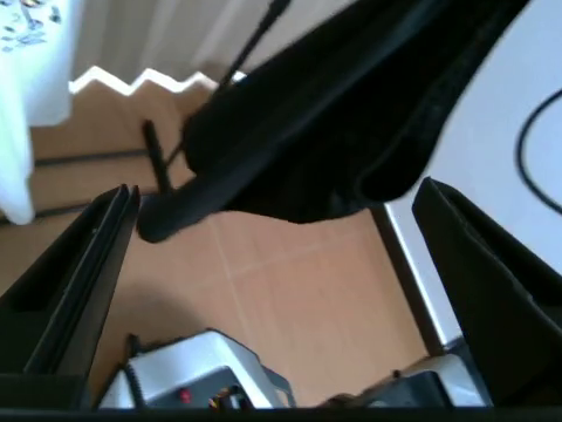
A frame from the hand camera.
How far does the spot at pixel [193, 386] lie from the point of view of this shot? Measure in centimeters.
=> 92.7 cm.
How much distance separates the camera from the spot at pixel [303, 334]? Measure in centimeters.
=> 145.5 cm.
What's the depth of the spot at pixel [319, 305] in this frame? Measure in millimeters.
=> 1538 mm.
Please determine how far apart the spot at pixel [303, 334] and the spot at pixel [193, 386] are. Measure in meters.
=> 0.606 m.
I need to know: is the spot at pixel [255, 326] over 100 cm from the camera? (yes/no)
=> Yes.
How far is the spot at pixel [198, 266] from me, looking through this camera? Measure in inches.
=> 51.3 in.
